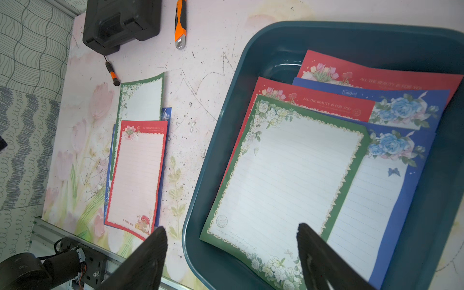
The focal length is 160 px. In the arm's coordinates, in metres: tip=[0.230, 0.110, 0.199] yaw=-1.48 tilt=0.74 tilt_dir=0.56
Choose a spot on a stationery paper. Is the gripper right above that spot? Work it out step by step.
Stationery paper: pixel (133, 202)
Where the gripper would land: (273, 197)
Gap right in the image ≈ -0.326 m
Gap up in the image ≈ -0.032 m
Image right, in the arm's axes = (cos(yaw), sin(yaw)) = (cos(-1.48), sin(-1.48)) = (0.091, -0.996)
Image up, in the arm's axes = (-sin(yaw), cos(yaw)) = (0.996, 0.091)
Move = gap right × image right + gap up × image up = -0.326 × (0.091, -0.996) + (-0.032) × (0.996, 0.091) = (-0.062, 0.322) m
Target = tip + move = (0.230, 0.110) + (-0.062, 0.322) = (0.168, 0.432) m
Distance to move = √((-0.062)² + 0.322²) = 0.328 m
Lined up (within 0.02 m)? 0.328 ≥ 0.02, so no
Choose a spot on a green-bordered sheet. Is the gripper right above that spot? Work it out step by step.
Green-bordered sheet: pixel (141, 95)
Where the gripper would land: (273, 197)
Gap right in the image ≈ -0.324 m
Gap up in the image ≈ 0.217 m
Image right, in the arm's axes = (cos(yaw), sin(yaw)) = (cos(-1.48), sin(-1.48)) = (0.091, -0.996)
Image up, in the arm's axes = (-sin(yaw), cos(yaw)) = (0.996, 0.091)
Move = gap right × image right + gap up × image up = -0.324 × (0.091, -0.996) + 0.217 × (0.996, 0.091) = (0.187, 0.342) m
Target = tip + move = (0.230, 0.110) + (0.187, 0.342) = (0.417, 0.452) m
Distance to move = √(0.187² + 0.342²) = 0.390 m
Lined up (within 0.02 m)? 0.390 ≥ 0.02, so no
